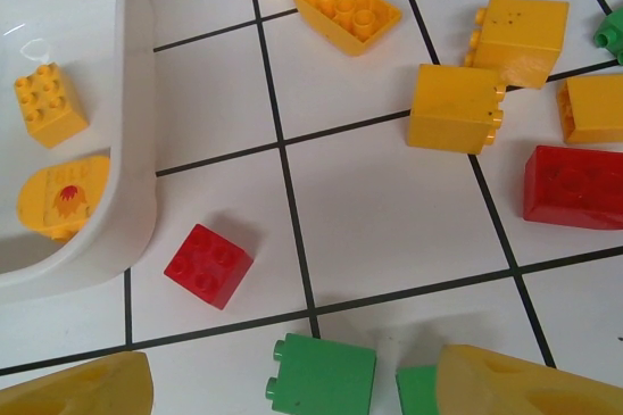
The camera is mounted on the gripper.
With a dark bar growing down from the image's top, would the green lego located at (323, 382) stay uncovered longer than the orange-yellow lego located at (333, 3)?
yes
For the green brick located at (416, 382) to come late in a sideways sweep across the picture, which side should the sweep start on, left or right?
left
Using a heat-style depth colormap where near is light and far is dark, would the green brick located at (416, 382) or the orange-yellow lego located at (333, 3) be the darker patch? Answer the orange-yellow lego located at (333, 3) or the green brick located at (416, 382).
the orange-yellow lego
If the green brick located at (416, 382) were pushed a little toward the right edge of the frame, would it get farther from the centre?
yes
